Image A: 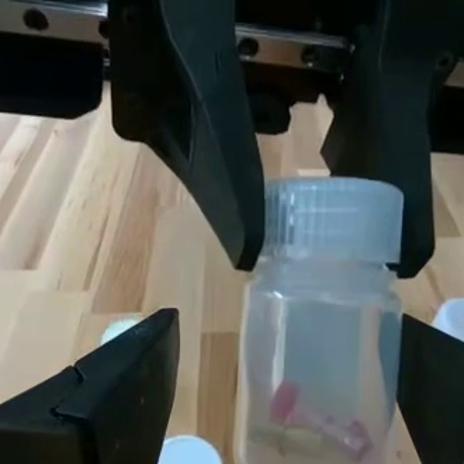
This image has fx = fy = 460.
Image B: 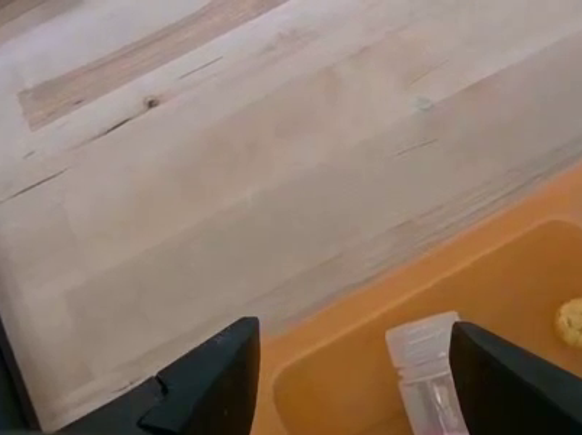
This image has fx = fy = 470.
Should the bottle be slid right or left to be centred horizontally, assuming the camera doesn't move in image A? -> Left
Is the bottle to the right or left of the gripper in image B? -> Right
